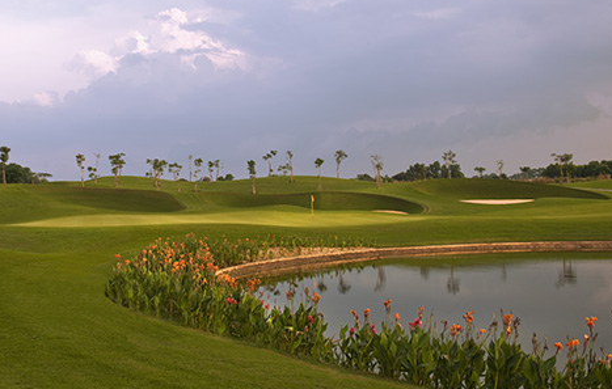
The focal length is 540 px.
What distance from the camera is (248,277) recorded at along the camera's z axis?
21.0 m

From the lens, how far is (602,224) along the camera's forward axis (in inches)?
1224

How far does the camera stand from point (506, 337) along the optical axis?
26.6ft

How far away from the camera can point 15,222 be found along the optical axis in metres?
39.8

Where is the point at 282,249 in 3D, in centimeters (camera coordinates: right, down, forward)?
(-111, 255, 2491)

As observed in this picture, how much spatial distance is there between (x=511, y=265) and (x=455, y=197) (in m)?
46.7

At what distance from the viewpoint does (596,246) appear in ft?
90.8

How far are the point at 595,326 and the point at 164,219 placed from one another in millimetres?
29243

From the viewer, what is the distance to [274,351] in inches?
365

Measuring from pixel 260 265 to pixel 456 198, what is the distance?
5068 centimetres

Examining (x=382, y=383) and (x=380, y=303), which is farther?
(x=380, y=303)

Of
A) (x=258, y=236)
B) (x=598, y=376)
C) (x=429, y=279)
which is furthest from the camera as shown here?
(x=258, y=236)

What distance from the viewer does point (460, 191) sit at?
230 ft

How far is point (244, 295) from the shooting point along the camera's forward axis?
34.8 feet

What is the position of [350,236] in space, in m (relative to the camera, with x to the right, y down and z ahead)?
(2.32, 2.22, 28.65)

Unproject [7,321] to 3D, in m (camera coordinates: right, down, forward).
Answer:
(-5.38, 2.29, 9.37)

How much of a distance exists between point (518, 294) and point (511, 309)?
9.23 feet

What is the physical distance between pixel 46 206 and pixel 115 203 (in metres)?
11.8

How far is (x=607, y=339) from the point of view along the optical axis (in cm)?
1154

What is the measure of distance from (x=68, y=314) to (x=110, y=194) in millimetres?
55480

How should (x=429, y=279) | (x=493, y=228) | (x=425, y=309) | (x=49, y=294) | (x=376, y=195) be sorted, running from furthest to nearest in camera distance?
1. (x=376, y=195)
2. (x=493, y=228)
3. (x=429, y=279)
4. (x=425, y=309)
5. (x=49, y=294)

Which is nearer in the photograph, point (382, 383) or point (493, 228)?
point (382, 383)

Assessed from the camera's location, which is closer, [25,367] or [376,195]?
[25,367]
